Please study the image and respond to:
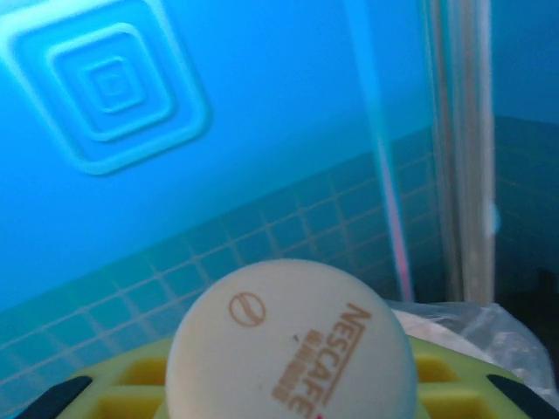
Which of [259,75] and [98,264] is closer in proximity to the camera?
[259,75]

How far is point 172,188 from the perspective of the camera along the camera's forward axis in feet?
0.961

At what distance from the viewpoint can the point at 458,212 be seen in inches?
15.05

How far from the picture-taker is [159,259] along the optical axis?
1.039 ft

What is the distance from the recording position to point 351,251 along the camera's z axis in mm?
380

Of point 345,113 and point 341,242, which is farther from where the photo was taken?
point 341,242

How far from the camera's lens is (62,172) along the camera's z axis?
263mm

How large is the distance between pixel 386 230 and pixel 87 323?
1.044 feet

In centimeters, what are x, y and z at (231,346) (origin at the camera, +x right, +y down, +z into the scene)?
(-0.8, 2.2, 5.6)

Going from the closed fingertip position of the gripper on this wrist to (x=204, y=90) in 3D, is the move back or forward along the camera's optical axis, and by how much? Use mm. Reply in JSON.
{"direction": "forward", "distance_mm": 176}

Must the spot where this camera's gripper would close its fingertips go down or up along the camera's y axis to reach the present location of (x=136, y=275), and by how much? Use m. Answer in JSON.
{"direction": "down", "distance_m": 0.023}

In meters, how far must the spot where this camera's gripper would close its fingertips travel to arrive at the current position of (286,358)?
0.040

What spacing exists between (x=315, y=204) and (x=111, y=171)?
18.6cm

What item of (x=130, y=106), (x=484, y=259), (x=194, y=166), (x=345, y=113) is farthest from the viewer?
(x=484, y=259)

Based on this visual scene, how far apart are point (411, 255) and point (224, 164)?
0.251 metres

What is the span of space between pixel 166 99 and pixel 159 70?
2.2 centimetres

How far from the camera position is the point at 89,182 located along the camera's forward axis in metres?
0.272

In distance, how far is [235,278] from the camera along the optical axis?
0.065m

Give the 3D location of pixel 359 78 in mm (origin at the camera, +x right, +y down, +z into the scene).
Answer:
(70, -119, 301)

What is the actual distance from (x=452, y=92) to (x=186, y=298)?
0.323 m

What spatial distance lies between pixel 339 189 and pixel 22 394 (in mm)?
368

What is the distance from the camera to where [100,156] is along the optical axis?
26.6 centimetres

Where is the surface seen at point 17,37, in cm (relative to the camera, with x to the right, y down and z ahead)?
(-17.3, -11.6, 22.3)

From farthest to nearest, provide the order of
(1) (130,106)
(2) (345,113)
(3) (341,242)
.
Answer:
(3) (341,242) → (2) (345,113) → (1) (130,106)

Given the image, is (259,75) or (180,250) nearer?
(259,75)

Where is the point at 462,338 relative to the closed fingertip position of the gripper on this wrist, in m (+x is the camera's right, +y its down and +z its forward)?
(0.135, 0.060, 0.162)

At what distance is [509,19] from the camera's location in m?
0.262
